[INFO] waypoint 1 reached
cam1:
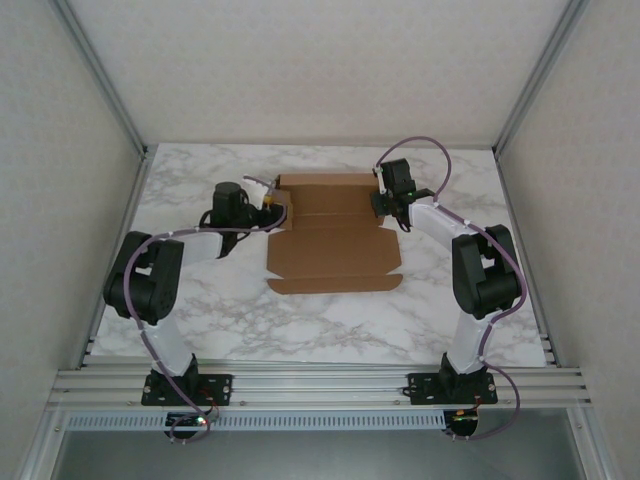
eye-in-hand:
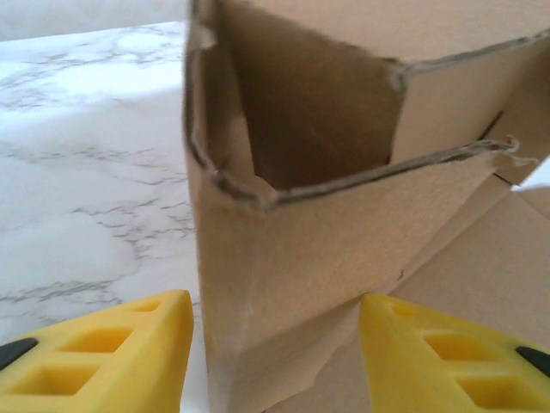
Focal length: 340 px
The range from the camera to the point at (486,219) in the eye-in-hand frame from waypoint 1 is 27.1 centimetres.
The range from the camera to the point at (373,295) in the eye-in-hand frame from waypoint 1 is 8.8 centimetres.
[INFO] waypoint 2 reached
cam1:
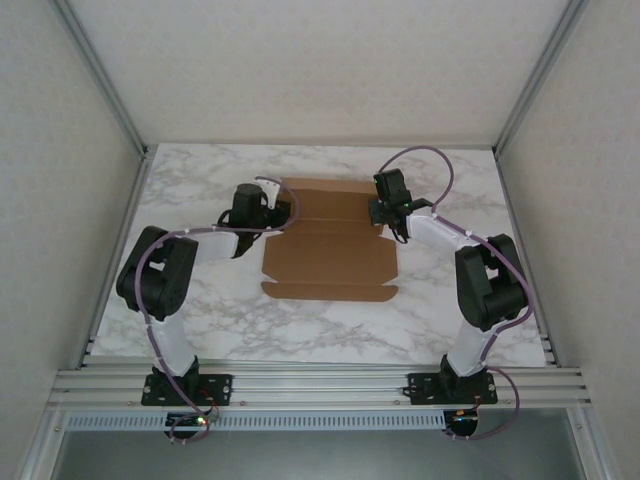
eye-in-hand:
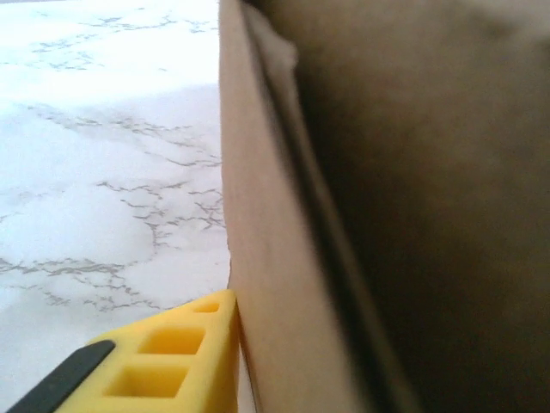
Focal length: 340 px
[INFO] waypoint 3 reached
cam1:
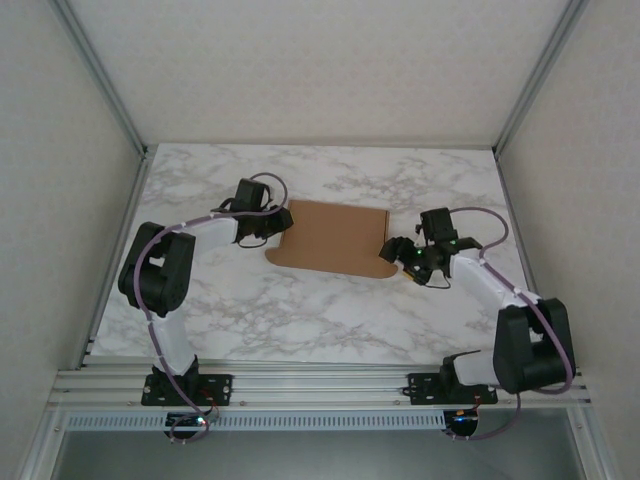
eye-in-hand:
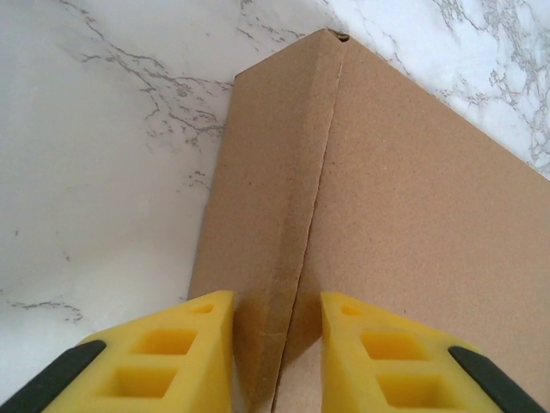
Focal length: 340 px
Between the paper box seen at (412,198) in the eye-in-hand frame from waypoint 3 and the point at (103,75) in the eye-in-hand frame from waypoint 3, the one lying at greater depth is the paper box seen at (412,198) in the eye-in-hand frame from waypoint 3.
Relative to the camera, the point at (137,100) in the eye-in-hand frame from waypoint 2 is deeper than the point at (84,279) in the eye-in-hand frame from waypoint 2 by 6.2 centimetres.
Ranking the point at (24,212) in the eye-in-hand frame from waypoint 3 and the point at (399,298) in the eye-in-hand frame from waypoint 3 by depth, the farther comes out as the point at (399,298) in the eye-in-hand frame from waypoint 3.
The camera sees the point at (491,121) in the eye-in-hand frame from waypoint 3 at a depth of 25.1 centimetres.
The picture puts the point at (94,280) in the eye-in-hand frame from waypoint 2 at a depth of 16.6 centimetres.
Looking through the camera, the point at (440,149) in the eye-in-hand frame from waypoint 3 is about 13.1 centimetres away.
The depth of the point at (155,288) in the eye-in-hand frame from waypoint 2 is 16.9 centimetres.
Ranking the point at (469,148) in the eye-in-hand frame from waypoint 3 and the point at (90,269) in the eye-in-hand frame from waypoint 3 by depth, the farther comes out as the point at (469,148) in the eye-in-hand frame from waypoint 3.
